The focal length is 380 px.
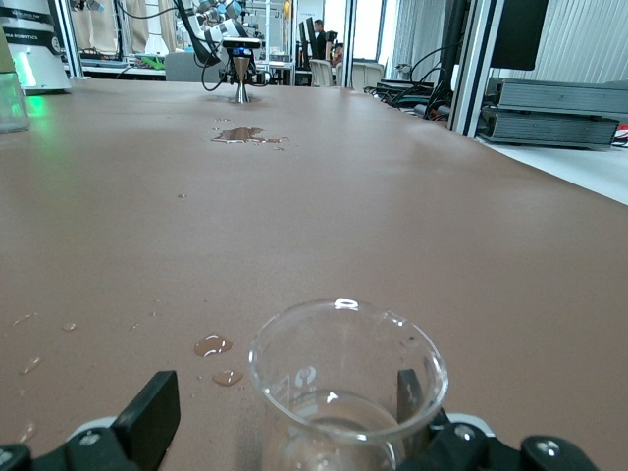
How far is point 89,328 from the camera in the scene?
0.635 ft

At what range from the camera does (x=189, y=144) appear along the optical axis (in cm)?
57.6

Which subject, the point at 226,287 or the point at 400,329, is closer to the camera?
the point at 400,329

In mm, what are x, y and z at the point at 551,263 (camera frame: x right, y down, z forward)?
(177, 20, 283)

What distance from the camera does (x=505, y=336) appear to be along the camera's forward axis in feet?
0.669

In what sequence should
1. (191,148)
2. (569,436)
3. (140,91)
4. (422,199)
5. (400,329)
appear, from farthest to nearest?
1. (140,91)
2. (191,148)
3. (422,199)
4. (400,329)
5. (569,436)

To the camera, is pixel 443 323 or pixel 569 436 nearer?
pixel 569 436

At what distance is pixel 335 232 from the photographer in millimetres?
315

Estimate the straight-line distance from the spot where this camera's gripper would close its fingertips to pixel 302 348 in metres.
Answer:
0.021

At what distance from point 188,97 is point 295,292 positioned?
105.4 cm

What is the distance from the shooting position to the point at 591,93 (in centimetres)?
72.0

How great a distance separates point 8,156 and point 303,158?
1.221 feet

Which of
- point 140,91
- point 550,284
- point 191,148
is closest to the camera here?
point 550,284

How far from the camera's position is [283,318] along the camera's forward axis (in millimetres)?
195

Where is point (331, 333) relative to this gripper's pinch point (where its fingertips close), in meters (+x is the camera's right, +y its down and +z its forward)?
(0.018, -0.011, 0.028)

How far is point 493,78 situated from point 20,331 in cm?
85.9

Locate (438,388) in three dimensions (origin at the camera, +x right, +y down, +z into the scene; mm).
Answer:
(53, 66, 166)

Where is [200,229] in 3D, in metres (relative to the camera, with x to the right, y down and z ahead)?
(-0.093, -0.006, 0.306)

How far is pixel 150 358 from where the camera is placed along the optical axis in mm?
177

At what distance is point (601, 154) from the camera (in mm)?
740

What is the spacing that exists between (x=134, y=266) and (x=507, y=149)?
0.719 m

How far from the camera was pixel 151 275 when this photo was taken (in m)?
0.241

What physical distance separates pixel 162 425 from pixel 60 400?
0.179 feet

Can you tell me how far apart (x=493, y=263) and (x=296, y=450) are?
0.207m

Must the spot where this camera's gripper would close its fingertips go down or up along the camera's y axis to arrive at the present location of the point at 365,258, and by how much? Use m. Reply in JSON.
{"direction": "up", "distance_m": 0.044}

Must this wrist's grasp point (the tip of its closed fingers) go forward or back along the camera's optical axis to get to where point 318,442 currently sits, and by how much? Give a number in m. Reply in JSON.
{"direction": "back", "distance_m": 0.030}

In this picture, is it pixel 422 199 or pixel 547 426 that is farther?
pixel 422 199
